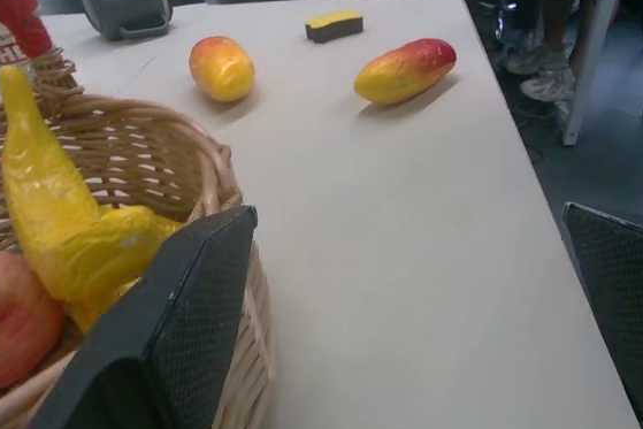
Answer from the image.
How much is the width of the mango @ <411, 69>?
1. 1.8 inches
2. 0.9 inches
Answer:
1
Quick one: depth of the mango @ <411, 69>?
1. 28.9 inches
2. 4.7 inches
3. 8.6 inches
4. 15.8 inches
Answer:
4
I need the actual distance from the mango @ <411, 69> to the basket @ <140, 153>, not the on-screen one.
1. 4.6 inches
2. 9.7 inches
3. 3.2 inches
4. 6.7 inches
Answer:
2
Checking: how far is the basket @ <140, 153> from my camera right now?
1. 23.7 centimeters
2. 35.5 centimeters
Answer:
1
